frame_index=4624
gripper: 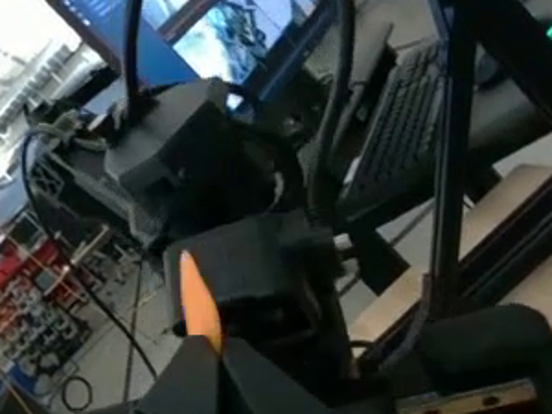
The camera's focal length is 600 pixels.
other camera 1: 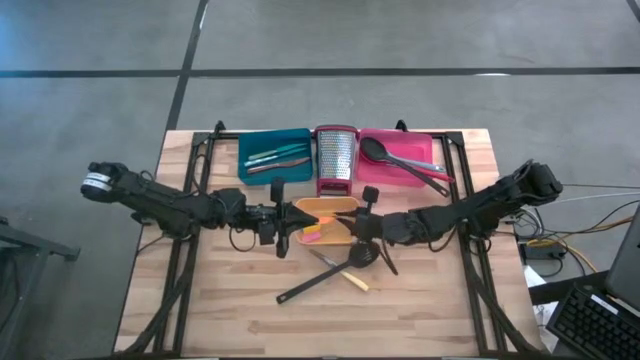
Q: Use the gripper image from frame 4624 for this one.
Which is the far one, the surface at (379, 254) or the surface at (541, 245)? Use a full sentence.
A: For the surface at (379, 254) versus the surface at (541, 245), the deeper object is the surface at (379, 254).
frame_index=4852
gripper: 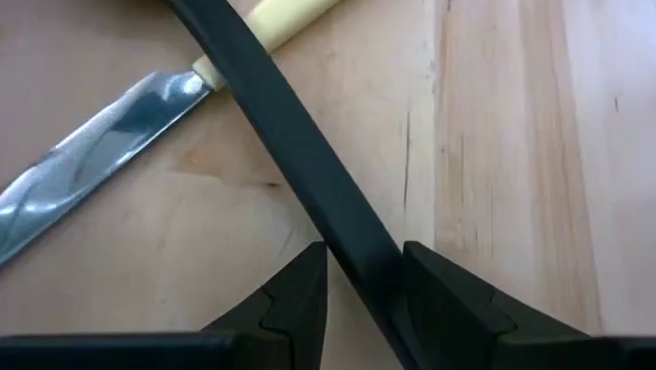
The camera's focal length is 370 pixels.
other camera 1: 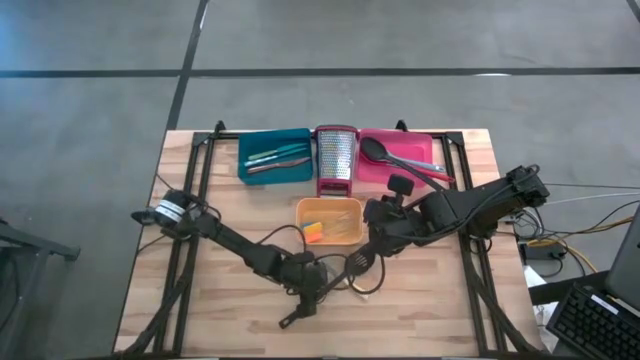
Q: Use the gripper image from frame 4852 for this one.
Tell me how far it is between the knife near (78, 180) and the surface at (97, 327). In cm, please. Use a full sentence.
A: The knife near (78, 180) and the surface at (97, 327) sit about 3.9 cm from each other.
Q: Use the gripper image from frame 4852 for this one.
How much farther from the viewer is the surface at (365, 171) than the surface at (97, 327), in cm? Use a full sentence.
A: The camera's distance to the surface at (365, 171) is greater than its distance to the surface at (97, 327) by 3.0 cm.
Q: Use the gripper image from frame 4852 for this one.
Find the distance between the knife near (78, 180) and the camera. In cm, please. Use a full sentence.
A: The knife near (78, 180) appears at a camera distance of 10.0 cm.
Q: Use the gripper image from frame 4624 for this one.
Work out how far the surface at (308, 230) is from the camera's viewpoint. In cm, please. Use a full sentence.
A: Looking through the camera, the surface at (308, 230) is about 21.0 cm away.
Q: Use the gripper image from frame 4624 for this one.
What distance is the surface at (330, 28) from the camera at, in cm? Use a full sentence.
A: The camera sees the surface at (330, 28) at a depth of 120.6 cm.
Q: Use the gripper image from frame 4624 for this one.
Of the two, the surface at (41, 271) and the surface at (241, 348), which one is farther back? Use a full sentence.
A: Given the surface at (41, 271) and the surface at (241, 348), the farther one from the lens is the surface at (41, 271).
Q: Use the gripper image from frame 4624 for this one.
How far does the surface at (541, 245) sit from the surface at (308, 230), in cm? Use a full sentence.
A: The direct distance between the surface at (308, 230) and the surface at (541, 245) works out to 47.3 cm.
